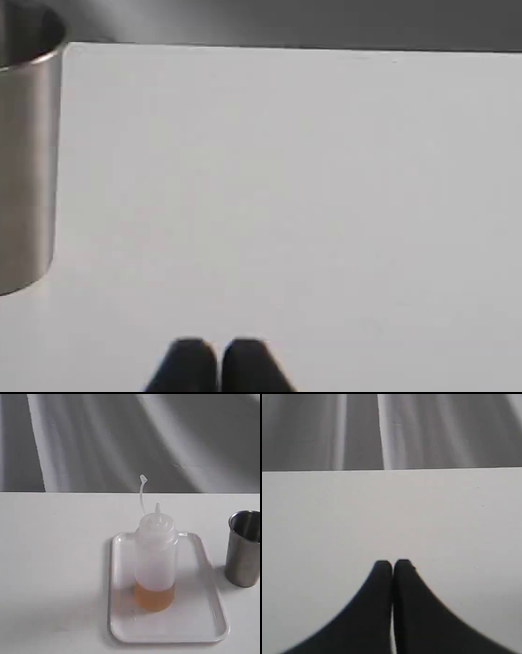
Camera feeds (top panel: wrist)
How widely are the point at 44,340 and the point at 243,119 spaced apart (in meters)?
0.251

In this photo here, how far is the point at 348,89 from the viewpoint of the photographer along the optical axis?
633mm

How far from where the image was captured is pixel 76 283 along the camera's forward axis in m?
0.398

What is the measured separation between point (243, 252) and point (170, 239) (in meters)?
0.040

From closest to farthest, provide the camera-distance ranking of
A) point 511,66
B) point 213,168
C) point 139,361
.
1. point 139,361
2. point 213,168
3. point 511,66

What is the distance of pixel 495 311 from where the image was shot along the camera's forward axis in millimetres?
423

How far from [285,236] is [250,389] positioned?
360mm

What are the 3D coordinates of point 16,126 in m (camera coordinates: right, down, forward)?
(-0.100, -0.028, 0.336)

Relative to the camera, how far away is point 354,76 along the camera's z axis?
65.8cm

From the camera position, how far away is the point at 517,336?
16.10 inches

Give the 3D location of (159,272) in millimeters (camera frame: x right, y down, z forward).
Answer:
(-51, 38, 416)

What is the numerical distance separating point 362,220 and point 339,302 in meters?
0.080

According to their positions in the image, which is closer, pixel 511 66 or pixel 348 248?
pixel 348 248

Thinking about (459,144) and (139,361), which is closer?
(139,361)

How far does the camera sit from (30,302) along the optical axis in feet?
1.257

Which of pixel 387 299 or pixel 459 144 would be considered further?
pixel 459 144

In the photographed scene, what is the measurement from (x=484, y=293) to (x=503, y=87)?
0.924 feet

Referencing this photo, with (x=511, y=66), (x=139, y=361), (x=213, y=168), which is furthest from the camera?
(x=511, y=66)

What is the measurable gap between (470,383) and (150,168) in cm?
22.7

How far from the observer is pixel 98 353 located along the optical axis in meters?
0.361

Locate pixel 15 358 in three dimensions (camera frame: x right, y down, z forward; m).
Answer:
(-0.105, 0.069, 0.350)

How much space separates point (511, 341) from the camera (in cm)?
40.4

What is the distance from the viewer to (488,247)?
47.4 cm
